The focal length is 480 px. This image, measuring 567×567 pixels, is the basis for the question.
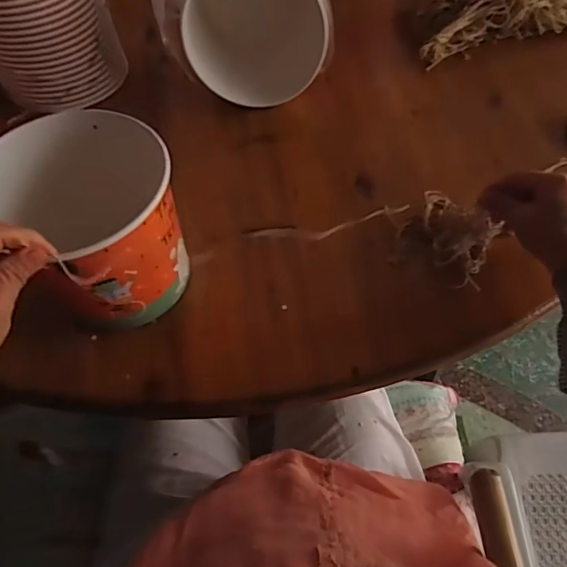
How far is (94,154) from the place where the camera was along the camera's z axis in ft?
1.53

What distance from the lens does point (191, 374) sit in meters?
0.45

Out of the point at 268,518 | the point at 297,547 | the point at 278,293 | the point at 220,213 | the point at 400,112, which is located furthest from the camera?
the point at 400,112

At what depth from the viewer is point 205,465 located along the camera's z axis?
579 millimetres

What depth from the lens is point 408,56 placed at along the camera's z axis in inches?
27.56

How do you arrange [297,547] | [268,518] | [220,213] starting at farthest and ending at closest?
[220,213]
[268,518]
[297,547]

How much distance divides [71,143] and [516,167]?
465mm

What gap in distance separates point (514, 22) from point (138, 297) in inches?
24.53

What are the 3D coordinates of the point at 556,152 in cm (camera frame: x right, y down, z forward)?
(32.6, -15.3, 56.8)

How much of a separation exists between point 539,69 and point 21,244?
66.6cm

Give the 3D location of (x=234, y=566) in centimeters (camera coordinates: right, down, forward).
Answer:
(-3.7, 22.3, 36.2)

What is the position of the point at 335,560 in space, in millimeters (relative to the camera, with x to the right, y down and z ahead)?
(41, 216, 354)

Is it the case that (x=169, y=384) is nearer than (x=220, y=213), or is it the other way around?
(x=169, y=384)

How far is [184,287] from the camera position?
0.50 m

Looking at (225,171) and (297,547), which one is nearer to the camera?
(297,547)

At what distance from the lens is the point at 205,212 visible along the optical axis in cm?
55.7

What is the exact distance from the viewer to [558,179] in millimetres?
415

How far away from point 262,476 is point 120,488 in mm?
208

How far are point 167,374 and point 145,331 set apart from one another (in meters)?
0.06

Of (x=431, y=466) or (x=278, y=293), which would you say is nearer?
(x=278, y=293)

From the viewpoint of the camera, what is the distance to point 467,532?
46.5cm

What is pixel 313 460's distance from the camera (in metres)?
0.53

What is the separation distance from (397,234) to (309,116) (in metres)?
0.21
